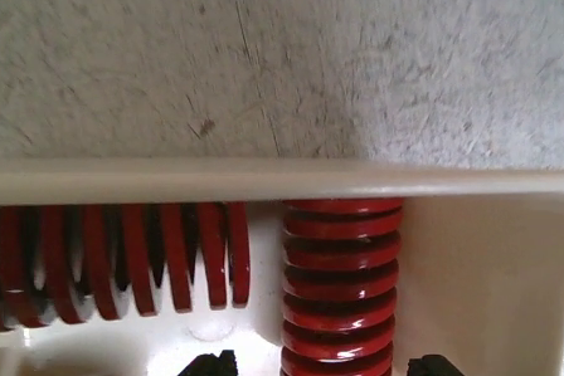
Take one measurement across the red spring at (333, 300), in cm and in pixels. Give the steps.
True size ≈ 2.6 cm
Endpoints: (283, 300), (395, 302)
Size in the image = sqrt((395 - 283)^2 + (302 - 300)^2) = 112 px
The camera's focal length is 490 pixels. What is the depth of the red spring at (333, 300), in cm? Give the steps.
Depth = focal length * true size / size in the image = 490 * 2.6 / 112 = 11.4 cm
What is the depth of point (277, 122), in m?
0.13
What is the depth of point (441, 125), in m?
0.15
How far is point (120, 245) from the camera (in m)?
0.10
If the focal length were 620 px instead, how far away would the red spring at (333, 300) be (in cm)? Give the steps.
Depth = focal length * true size / size in the image = 620 * 2.6 / 112 = 14.4 cm
